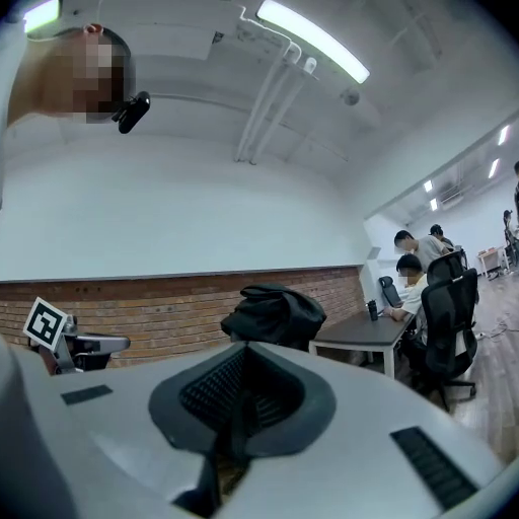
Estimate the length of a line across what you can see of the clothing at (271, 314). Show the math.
True size ≈ 31.8 cm
Edges: (234, 309), (324, 323)
Apparent size = √((324 − 234)² + (323 − 309)²) = 91 px
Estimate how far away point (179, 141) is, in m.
1.345
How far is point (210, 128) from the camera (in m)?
1.369
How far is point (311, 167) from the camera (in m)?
2.183
